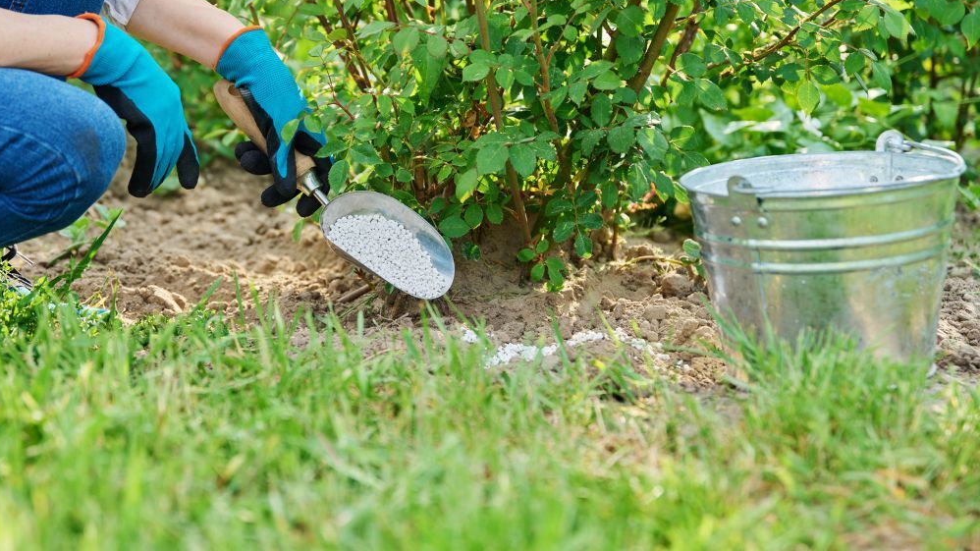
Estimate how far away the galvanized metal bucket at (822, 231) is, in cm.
221.7
